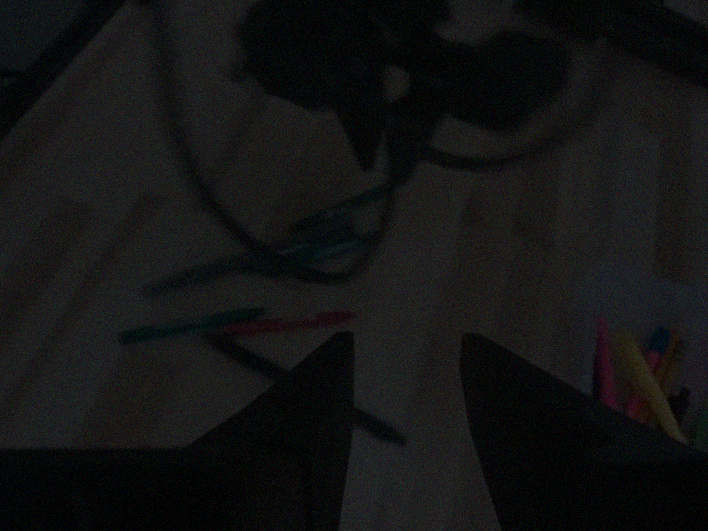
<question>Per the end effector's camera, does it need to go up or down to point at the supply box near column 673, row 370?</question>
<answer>Down, in the image.</answer>
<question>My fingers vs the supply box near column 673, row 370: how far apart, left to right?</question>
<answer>For the supply box near column 673, row 370: 22.1 cm right.</answer>
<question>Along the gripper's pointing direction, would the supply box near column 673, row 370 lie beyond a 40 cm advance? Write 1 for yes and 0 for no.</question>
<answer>0</answer>
